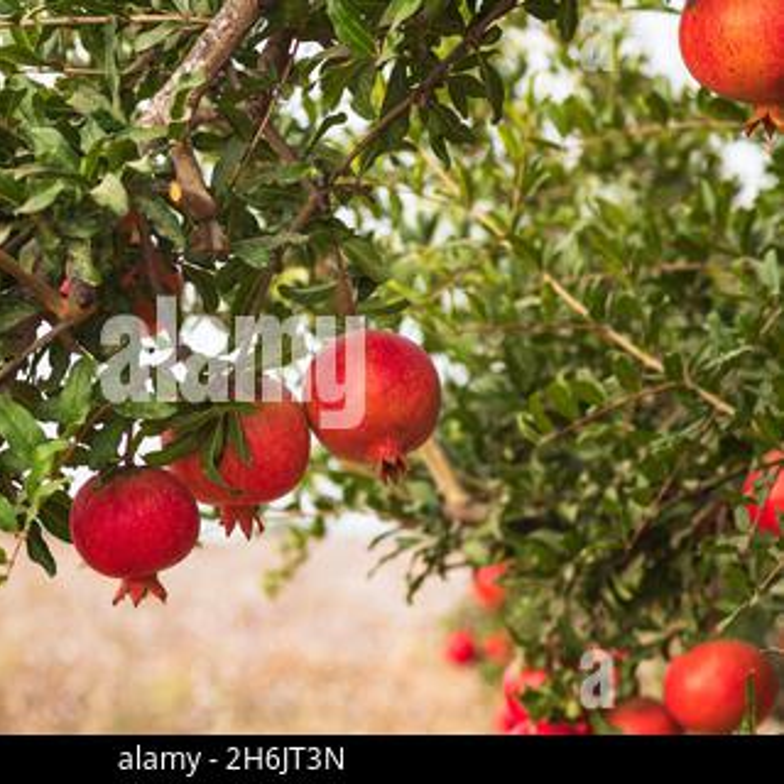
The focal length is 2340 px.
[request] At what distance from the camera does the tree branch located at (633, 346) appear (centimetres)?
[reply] 200.1 cm
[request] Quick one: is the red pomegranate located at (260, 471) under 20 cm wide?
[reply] yes
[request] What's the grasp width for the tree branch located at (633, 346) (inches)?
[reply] 0.4 in
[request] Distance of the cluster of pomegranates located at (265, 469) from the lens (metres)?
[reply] 1.354 m
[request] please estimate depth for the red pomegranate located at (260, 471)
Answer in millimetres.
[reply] 1353 mm
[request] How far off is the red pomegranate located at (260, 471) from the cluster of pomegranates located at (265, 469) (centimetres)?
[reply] 0.3 cm
